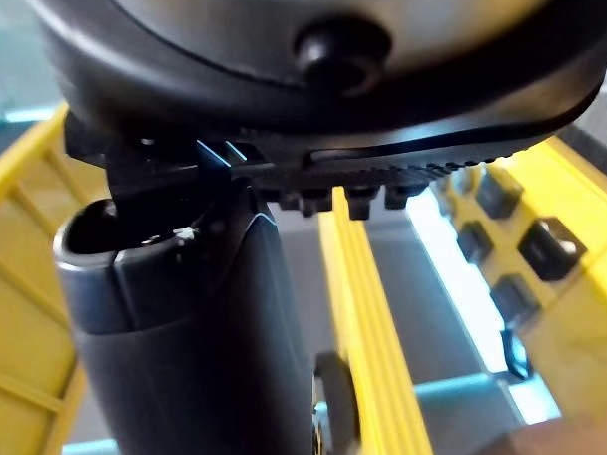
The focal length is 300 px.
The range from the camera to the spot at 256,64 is 4.8 centimetres.
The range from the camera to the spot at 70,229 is 6.0 centimetres.
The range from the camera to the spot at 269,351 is 6.8 centimetres.
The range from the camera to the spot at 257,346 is 6.4 centimetres.
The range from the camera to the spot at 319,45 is 4.4 centimetres.
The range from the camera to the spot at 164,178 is 6.3 centimetres.
